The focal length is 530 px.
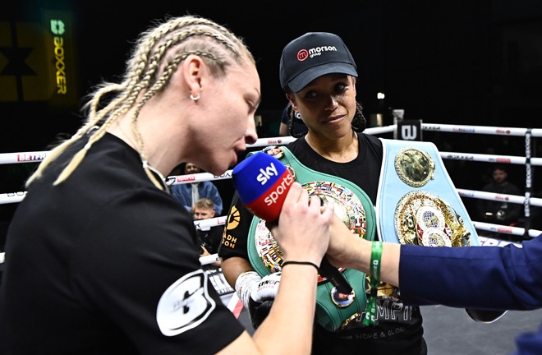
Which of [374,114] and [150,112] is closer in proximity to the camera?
[150,112]

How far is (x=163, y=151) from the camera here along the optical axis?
88 centimetres

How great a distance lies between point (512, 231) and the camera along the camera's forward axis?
362cm

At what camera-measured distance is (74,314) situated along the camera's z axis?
0.71 m

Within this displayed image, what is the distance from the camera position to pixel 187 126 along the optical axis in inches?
35.1

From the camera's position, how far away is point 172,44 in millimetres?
903

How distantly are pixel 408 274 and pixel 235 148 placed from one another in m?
0.45

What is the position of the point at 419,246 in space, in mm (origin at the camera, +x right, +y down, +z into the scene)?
(317, 149, 1142)

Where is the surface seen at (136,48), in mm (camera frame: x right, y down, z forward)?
(-249, -239, 991)

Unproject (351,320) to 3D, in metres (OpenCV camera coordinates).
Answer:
(0.19, 0.33, 1.23)

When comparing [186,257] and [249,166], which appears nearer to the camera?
[186,257]

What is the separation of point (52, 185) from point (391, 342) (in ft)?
2.84

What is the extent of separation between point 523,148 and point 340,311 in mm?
5872

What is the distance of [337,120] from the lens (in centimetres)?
140

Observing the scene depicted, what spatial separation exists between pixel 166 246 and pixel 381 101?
7699 mm

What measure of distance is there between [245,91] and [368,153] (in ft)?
1.94

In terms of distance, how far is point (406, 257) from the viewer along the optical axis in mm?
1114

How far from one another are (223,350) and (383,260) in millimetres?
502

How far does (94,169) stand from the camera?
76 centimetres

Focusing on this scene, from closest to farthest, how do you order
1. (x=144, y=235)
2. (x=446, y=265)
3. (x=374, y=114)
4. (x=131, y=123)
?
(x=144, y=235), (x=131, y=123), (x=446, y=265), (x=374, y=114)

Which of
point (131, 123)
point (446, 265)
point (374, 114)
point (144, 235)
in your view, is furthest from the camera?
point (374, 114)

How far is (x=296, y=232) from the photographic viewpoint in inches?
35.0

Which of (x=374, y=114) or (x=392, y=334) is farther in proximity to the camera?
(x=374, y=114)
